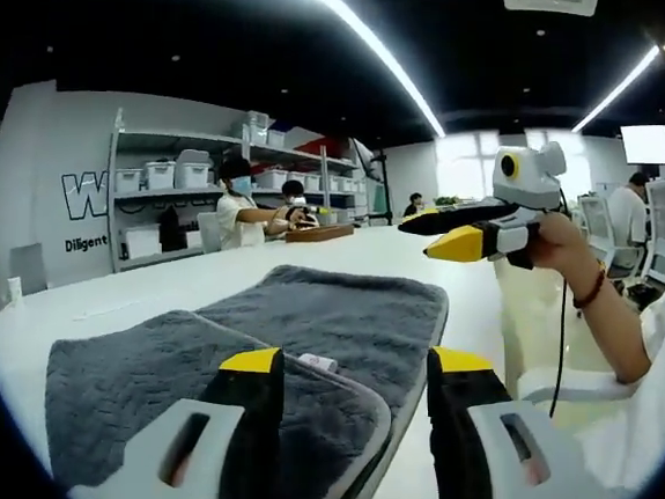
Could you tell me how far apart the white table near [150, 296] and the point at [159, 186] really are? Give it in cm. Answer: 183.9 cm
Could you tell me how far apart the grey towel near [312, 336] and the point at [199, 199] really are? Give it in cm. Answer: 294.5 cm
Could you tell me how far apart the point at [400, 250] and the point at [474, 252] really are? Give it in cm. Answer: 57.0 cm
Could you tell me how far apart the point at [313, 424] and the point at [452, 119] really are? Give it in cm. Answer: 551.4 cm
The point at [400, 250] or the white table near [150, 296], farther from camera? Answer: the point at [400, 250]
